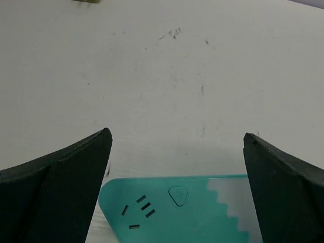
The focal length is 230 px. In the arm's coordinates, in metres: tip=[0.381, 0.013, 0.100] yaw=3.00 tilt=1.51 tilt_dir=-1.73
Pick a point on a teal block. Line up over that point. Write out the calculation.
Teal block: pixel (181, 214)
Spot straight below the gripper: (164, 181)
Error right in the picture ≈ 0.011 m
Error up in the picture ≈ -0.037 m
Picture right, in the arm's axes = (cos(yaw), sin(yaw)) = (cos(3.00), sin(3.00)) = (-0.990, 0.141)
Picture up, in the arm's axes = (-sin(yaw), cos(yaw)) = (-0.141, -0.990)
Move = error right · picture right + error up · picture up = 0.011 · (-0.990, 0.141) + (-0.037) · (-0.141, -0.990) = (-0.006, 0.038) m
Goal = tip + move = (0.381, 0.013) + (-0.006, 0.038) = (0.375, 0.051) m
Length of the move = √((-0.006)² + 0.038²) = 0.038 m
Lined up before the move (within 0.02 m)? 0.038 ≥ 0.02, so no
